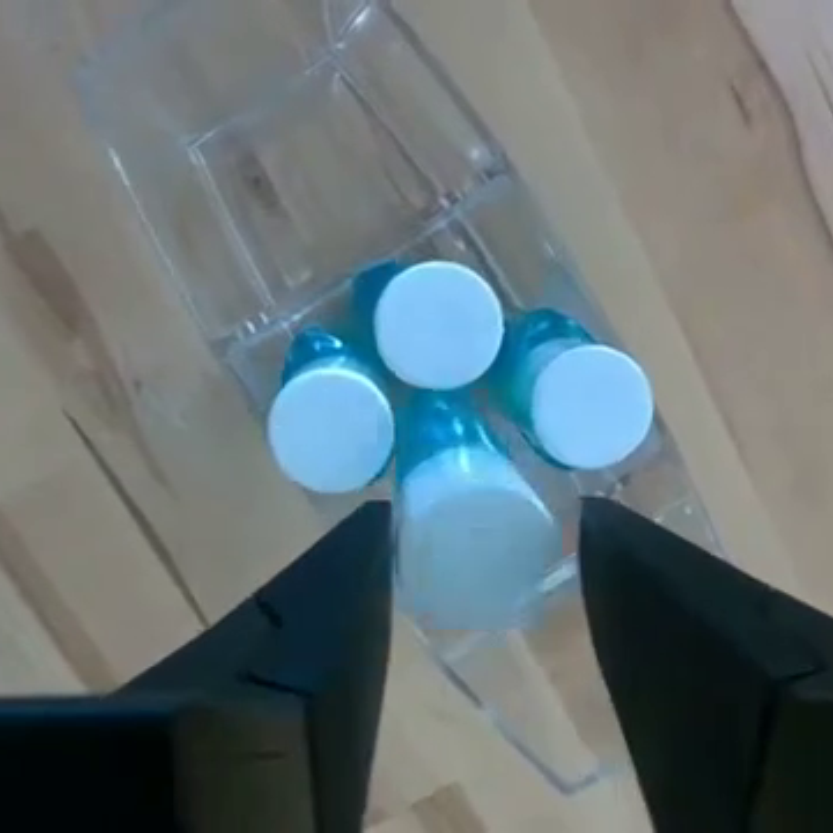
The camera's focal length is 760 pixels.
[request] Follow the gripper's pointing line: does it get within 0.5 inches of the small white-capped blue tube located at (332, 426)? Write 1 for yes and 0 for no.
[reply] 0
